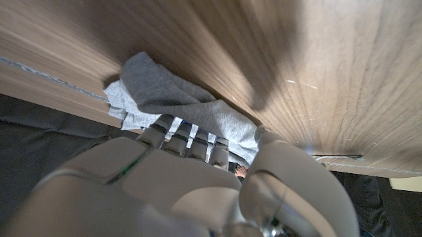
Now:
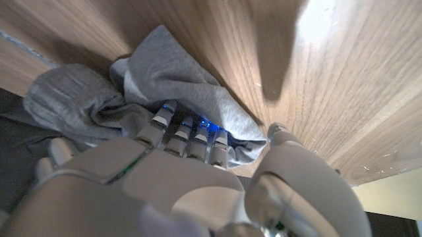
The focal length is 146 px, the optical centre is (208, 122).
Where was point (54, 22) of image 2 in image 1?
[60, 53]
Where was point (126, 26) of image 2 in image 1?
[121, 42]
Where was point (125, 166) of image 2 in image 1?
on the gripper
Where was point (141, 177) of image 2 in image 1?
on the gripper
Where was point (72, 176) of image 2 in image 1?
on the gripper
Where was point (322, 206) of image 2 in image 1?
on the gripper
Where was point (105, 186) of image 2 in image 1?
on the gripper
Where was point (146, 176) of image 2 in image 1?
on the gripper
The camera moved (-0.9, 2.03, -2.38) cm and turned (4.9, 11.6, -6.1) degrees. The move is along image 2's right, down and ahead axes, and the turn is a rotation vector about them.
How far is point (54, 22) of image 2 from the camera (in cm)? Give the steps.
Match in image 1: (60, 53)
Lens distortion: small, but non-square pixels can throw off triangulation
Depth ≈ 12.3 cm
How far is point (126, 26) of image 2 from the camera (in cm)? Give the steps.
Match in image 1: (121, 42)
Lens distortion: small, but non-square pixels can throw off triangulation
Depth ≈ 11.1 cm
